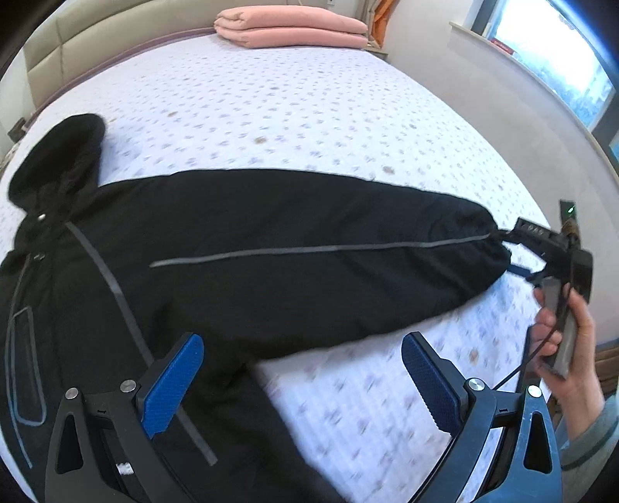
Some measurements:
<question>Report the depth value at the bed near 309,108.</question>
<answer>0.405 m</answer>
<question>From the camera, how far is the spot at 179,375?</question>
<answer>0.083 m</answer>
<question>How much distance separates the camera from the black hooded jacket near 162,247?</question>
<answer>0.221 m</answer>
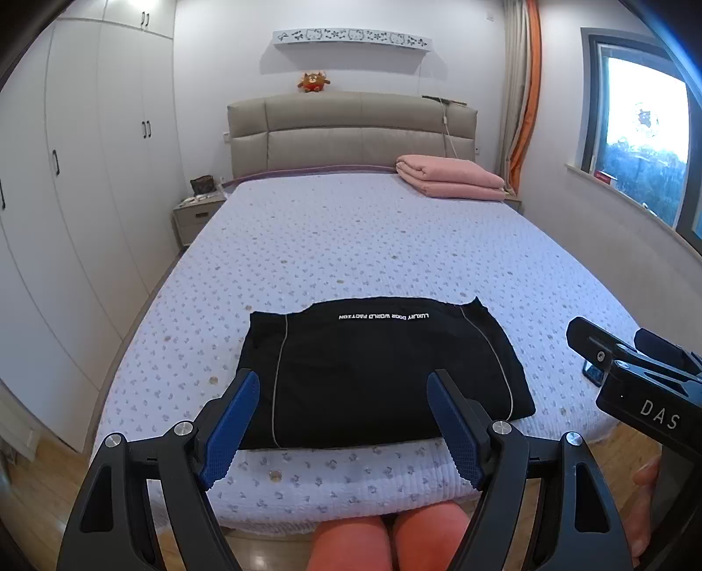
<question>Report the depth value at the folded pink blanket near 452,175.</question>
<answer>1.420 m</answer>
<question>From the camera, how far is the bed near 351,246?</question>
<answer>0.970 m</answer>
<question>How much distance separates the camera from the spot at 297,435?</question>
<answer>0.359 m</answer>
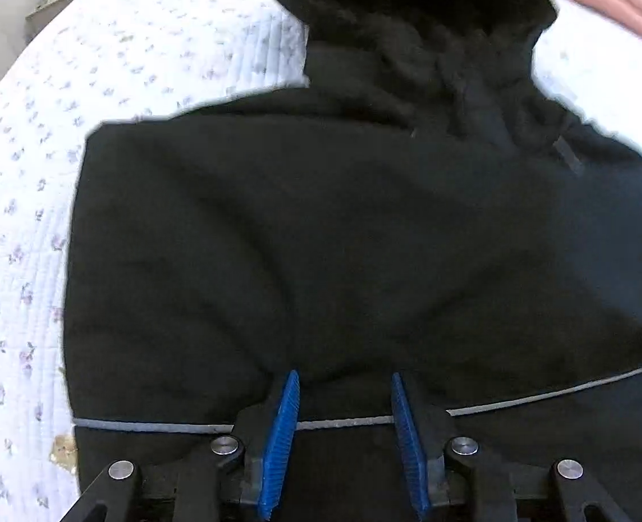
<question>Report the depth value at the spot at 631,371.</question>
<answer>0.153 m</answer>
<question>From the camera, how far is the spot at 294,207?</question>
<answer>0.161 m</answer>
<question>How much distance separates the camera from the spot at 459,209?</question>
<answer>0.175 m</answer>
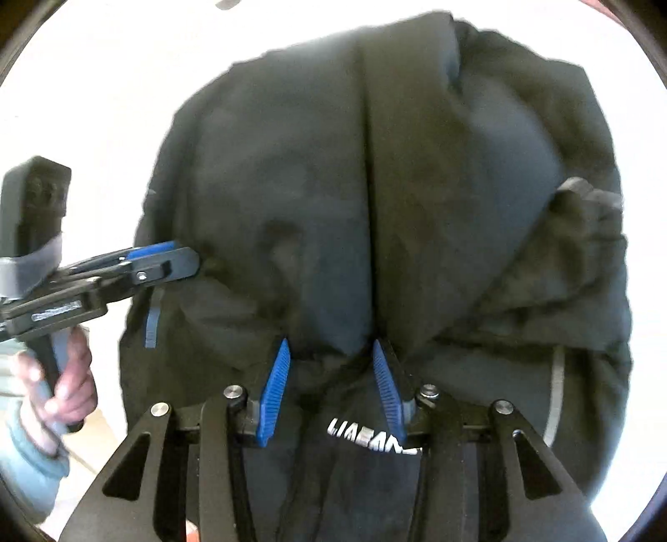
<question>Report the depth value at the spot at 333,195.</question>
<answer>0.128 m</answer>
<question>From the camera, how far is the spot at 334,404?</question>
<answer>0.159 m</answer>
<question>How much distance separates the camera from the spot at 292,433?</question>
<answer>0.159 m</answer>
